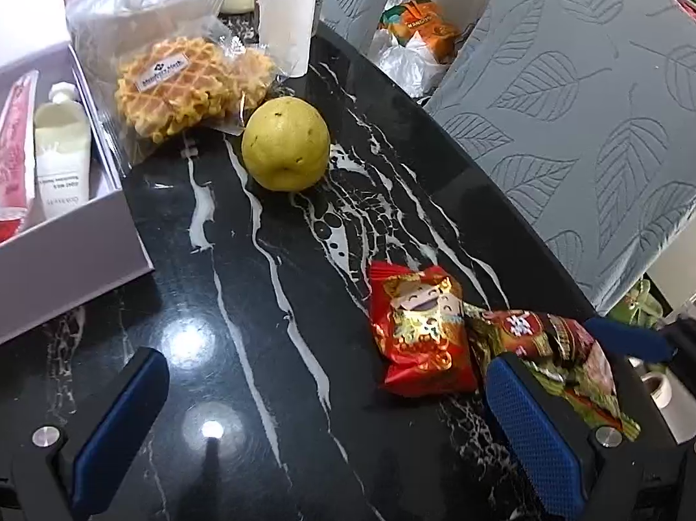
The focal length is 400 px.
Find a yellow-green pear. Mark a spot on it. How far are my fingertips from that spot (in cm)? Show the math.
Where the fingertips would meet: pixel (322, 341), depth ≈ 13.1 cm
Yellow-green pear: pixel (284, 142), depth ≈ 21.0 cm
Ahead = object depth − fingertip depth = 21.0 − 13.1 = 7.9 cm
Right of the fingertips ≈ -2.0 cm
Down from the fingertips ≈ -8.6 cm
Total distance = √(ahead² + right² + down²) = √(7.9² + (-2.0)² + (-8.6)²) = 11.8 cm
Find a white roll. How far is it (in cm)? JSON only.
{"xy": [288, 0], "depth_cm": 29.5}
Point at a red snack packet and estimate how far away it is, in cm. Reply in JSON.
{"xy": [420, 328], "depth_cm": 16.5}
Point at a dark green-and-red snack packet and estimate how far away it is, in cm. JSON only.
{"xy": [551, 356], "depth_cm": 13.6}
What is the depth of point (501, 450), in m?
0.155
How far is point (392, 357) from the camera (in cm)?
16.5
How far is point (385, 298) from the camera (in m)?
0.176
